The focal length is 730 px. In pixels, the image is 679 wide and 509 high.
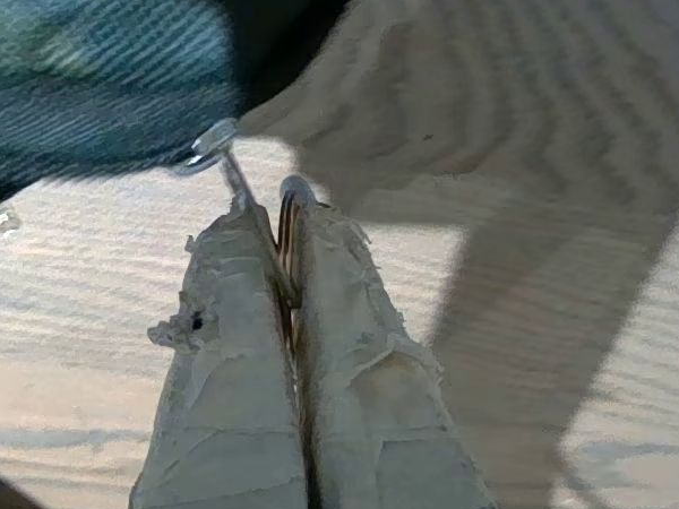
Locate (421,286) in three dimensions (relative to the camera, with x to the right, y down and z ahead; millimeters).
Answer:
(36, 15, 345)

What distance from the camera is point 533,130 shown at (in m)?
0.30

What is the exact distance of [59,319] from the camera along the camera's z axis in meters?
0.32

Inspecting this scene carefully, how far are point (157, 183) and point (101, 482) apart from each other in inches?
7.57

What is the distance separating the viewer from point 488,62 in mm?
280

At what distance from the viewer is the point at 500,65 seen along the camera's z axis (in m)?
0.28

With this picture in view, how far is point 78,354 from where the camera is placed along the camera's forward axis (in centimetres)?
33.2

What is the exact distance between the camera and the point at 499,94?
28.9cm

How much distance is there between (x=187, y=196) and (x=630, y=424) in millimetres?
287

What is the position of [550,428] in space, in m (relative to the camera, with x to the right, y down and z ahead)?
(0.114, 0.097, 0.422)

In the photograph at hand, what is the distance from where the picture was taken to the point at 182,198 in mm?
294

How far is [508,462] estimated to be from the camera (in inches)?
17.12

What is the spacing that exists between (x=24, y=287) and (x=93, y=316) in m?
0.03

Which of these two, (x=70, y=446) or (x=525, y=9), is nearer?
(x=525, y=9)

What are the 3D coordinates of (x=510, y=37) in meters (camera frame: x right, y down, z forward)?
(0.060, -0.078, 0.275)

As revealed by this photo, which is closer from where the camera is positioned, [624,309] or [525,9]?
[525,9]

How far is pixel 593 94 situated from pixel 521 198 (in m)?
0.05

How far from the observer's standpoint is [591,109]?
0.972 ft

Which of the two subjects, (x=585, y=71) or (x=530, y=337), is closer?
(x=585, y=71)

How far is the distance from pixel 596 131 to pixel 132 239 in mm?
192

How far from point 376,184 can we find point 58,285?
0.14 metres
